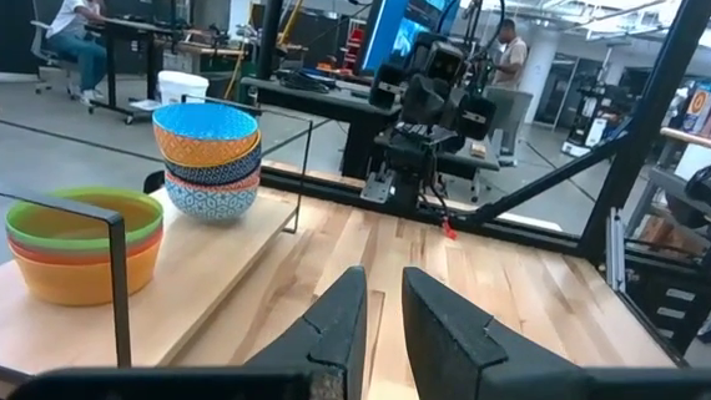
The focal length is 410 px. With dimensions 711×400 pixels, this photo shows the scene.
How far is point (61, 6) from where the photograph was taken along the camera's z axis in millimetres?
4003

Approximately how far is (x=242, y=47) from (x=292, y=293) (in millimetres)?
5064

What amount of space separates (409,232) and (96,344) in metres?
0.521

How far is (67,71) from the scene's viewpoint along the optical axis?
4.690m

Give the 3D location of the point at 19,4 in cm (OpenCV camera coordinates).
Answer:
(-364.5, -212.3, 434.2)

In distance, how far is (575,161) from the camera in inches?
28.33

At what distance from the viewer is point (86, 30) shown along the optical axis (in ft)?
13.324

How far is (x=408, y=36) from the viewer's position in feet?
3.814

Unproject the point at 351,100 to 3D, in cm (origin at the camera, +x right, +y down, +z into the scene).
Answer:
(-1.3, -28.8, 118.0)

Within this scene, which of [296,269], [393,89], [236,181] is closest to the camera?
[236,181]

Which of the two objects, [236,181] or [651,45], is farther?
[651,45]

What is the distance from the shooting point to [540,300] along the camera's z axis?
0.576 m

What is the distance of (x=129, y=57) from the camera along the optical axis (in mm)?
4360

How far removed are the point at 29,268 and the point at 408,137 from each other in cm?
59.8

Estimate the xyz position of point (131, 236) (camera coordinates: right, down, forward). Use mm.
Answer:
(-186, 30, 330)

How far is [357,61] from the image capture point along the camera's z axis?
1.034m

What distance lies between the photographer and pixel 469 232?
2.529 ft

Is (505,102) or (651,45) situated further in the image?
(651,45)

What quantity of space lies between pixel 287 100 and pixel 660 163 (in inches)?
132.02

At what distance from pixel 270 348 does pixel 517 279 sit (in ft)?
2.065

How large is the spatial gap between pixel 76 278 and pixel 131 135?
4007mm

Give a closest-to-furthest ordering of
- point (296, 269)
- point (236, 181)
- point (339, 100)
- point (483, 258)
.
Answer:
point (236, 181), point (296, 269), point (483, 258), point (339, 100)

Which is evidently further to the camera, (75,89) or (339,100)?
(75,89)
